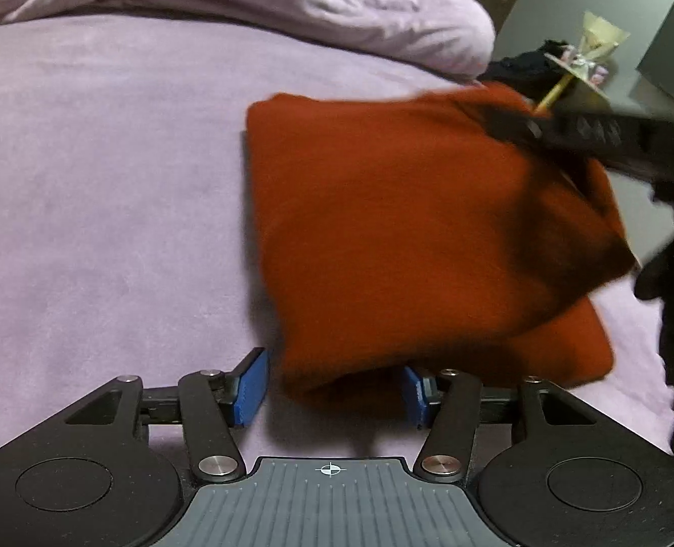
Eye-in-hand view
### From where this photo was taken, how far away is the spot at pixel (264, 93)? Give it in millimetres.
378

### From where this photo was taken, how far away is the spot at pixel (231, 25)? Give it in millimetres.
557

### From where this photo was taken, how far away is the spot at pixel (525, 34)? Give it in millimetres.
2165

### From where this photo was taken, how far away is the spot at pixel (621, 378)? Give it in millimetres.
254

